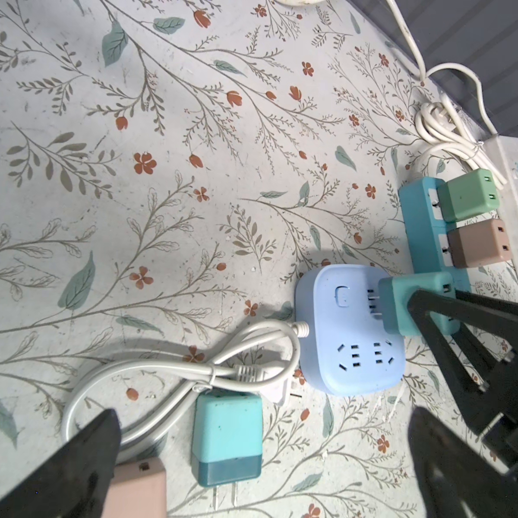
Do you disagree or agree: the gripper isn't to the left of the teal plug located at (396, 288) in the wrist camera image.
disagree
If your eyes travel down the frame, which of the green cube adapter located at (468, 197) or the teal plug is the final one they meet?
the teal plug
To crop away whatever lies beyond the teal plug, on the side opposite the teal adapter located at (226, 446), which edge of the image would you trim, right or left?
right
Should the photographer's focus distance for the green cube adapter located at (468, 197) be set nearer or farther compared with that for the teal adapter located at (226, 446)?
farther
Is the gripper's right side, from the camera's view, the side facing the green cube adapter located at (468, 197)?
yes
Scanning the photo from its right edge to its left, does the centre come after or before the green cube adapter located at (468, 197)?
after
